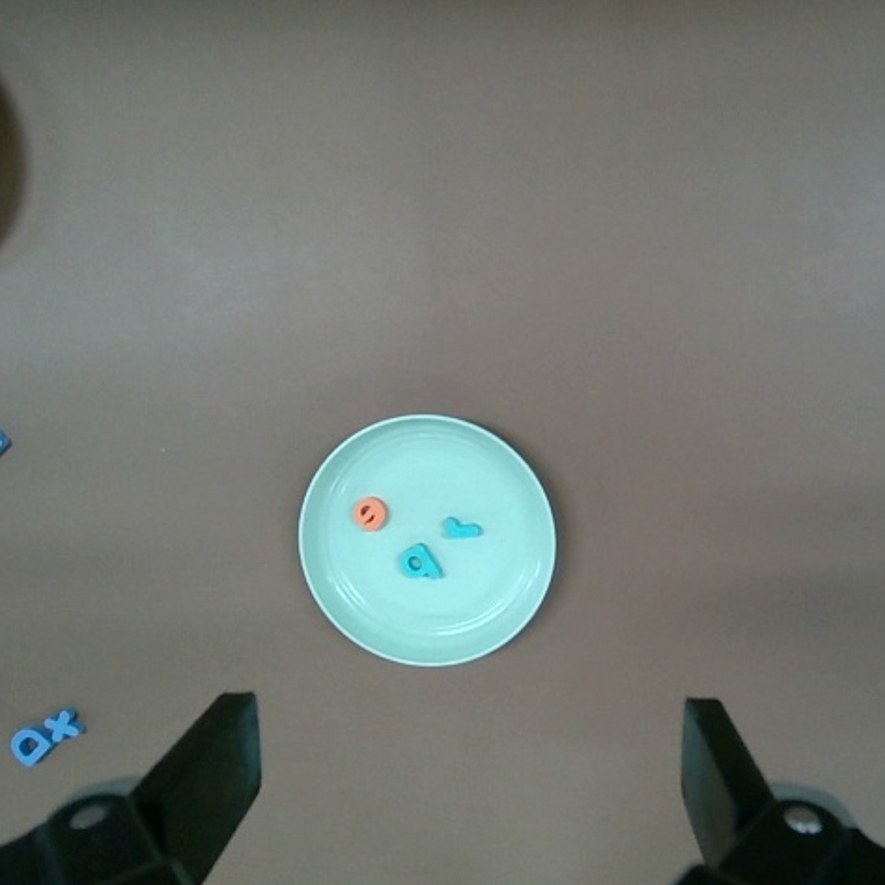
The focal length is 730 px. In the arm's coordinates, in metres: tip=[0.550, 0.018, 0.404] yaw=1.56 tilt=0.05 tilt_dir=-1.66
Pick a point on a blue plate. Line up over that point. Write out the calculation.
Blue plate: pixel (435, 587)
Spot straight below the gripper: (532, 473)
Offset right in the picture ≈ -0.079 m
Offset up in the picture ≈ -0.094 m
Picture right, in the arm's axes = (cos(yaw), sin(yaw)) = (cos(1.56), sin(1.56)) = (0.011, 1.000)
Picture up, in the arm's axes = (-sin(yaw), cos(yaw)) = (-1.000, 0.011)
Move = offset right × picture right + offset up × picture up = -0.079 × (0.011, 1.000) + (-0.094) × (-1.000, 0.011) = (0.093, -0.080) m
Goal = tip + move = (0.550, 0.018) + (0.093, -0.080) = (0.643, -0.062) m
Distance to move = √(0.093² + (-0.080)²) = 0.123 m
Lined up already (within 0.02 m)? 0.123 ≥ 0.02, so no
